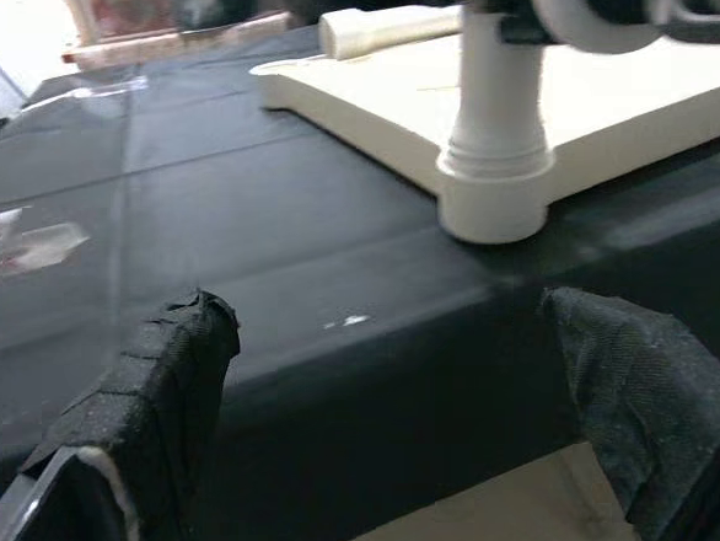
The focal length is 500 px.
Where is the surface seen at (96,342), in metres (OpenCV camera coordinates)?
(-0.113, 0.031, 0.218)

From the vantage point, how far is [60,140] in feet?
1.65

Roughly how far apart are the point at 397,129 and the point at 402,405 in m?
0.18

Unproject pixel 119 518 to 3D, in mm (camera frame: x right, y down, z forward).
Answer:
(-31, 32, 65)

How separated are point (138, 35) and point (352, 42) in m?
0.92

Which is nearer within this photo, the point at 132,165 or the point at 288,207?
the point at 288,207

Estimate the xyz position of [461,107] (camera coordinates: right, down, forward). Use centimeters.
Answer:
(4.4, -7.1, 22.0)

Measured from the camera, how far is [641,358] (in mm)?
76

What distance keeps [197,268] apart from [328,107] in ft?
0.66

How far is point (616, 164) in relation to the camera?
25.0cm

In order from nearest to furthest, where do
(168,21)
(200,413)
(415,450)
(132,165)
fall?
(200,413) < (415,450) < (132,165) < (168,21)

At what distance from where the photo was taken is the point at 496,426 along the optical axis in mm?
217

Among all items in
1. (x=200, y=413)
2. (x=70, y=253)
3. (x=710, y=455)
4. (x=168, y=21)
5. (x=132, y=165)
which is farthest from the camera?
(x=168, y=21)

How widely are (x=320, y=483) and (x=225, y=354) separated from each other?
0.12m

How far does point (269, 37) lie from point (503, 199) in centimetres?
82.9

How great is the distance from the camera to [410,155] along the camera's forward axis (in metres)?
0.31

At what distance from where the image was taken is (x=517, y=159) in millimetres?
216

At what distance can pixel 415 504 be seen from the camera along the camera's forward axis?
22.1 centimetres

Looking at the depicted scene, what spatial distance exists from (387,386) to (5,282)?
0.22 metres

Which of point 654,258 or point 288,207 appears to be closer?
point 654,258

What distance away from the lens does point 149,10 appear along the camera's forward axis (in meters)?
1.16

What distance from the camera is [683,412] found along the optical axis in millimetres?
68

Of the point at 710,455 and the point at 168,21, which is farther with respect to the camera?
the point at 168,21
